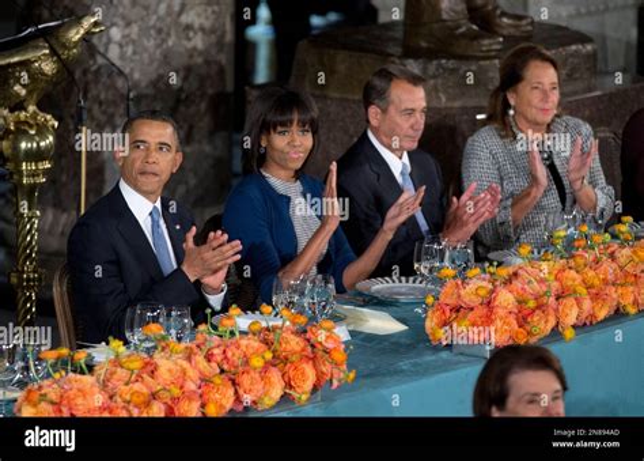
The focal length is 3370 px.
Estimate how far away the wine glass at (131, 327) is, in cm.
825.0
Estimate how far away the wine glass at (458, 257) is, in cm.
1002.3
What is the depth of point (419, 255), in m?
10.09
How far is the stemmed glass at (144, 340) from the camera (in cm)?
821.9
